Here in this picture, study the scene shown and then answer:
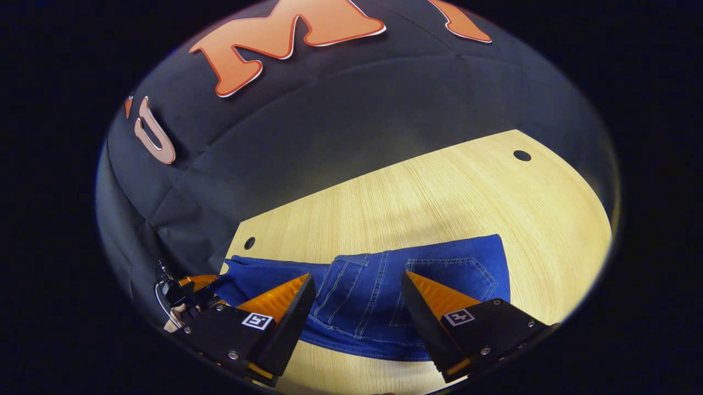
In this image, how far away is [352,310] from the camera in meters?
0.199

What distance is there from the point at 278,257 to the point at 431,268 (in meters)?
0.357

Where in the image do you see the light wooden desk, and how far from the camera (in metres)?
(439, 203), 0.311 metres

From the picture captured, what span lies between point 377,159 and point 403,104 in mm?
178

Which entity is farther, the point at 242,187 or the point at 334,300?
the point at 242,187

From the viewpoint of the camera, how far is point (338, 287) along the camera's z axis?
0.784 ft

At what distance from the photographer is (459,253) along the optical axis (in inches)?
7.68

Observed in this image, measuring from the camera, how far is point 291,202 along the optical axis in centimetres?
54.1

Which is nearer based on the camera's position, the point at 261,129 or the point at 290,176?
the point at 261,129

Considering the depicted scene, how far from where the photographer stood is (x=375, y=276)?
0.230 m

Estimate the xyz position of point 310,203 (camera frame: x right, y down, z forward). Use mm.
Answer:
(-122, 7, 492)

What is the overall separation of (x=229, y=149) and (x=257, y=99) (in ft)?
0.573

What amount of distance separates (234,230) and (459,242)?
795 millimetres

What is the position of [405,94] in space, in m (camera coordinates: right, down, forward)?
(0.112, -0.260, 0.297)

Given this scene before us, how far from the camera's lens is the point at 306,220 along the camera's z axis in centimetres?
44.6

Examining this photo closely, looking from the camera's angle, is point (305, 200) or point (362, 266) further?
point (305, 200)

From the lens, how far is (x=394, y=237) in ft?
1.002

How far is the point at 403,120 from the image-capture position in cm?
35.4
